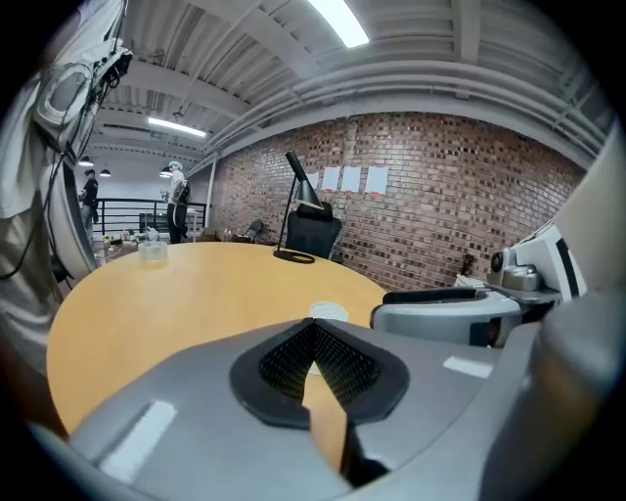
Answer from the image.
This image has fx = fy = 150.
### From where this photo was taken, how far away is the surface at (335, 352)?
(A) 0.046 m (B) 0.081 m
B

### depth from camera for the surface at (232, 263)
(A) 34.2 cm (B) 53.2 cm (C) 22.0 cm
B

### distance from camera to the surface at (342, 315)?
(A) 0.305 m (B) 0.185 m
B

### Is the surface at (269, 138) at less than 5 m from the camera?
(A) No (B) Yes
B

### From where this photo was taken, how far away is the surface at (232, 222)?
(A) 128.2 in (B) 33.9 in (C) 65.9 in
A

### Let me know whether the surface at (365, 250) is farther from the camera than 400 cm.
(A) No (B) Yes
A

